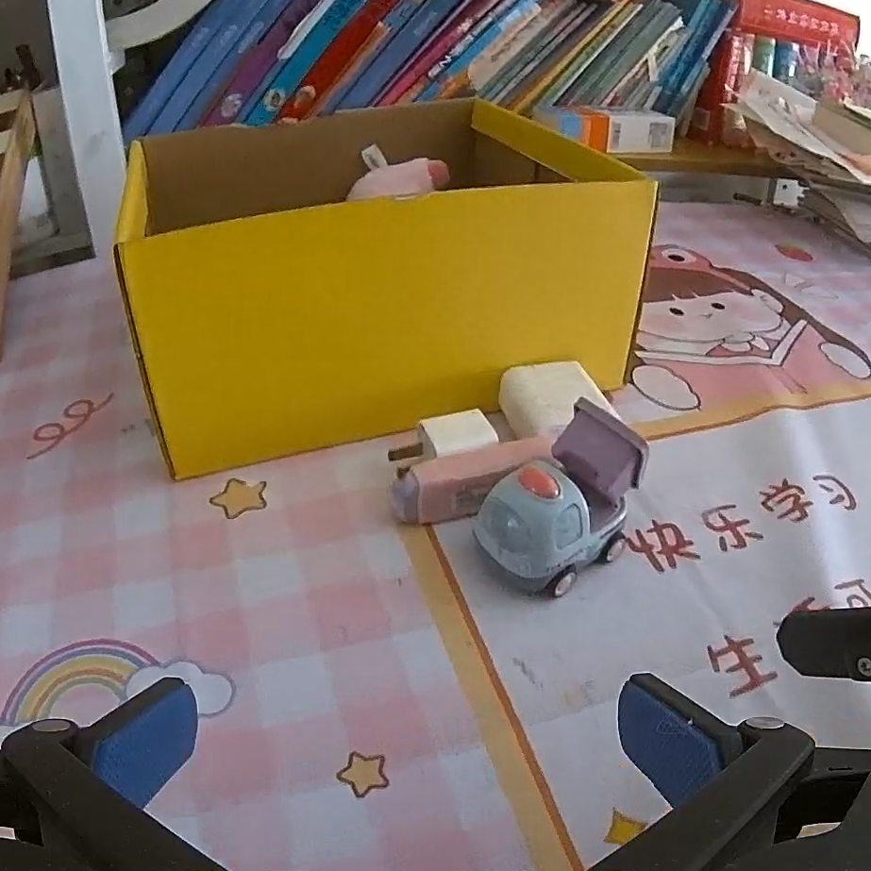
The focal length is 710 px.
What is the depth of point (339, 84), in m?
0.553
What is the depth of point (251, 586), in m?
0.269
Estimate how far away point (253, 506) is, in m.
0.301
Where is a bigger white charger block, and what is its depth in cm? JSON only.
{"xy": [550, 396], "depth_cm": 31.2}
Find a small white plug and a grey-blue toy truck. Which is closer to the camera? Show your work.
Small white plug: pixel (456, 436), depth: about 29.4 cm
Grey-blue toy truck: pixel (550, 524), depth: about 24.5 cm
Depths: 24.5 < 29.4
Closer: grey-blue toy truck
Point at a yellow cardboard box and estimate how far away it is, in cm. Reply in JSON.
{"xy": [380, 316], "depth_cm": 28.9}
